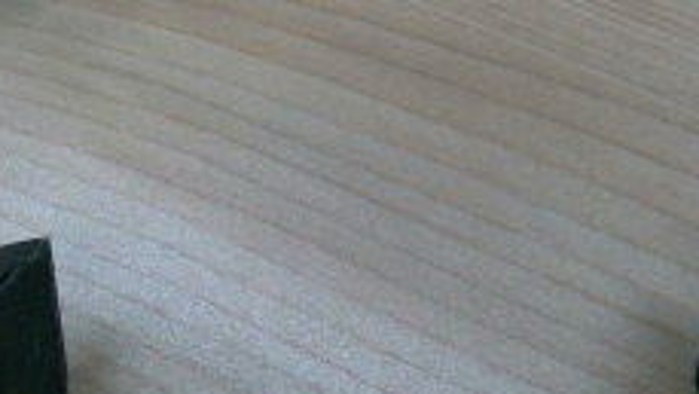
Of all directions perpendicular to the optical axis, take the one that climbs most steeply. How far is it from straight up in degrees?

60 degrees

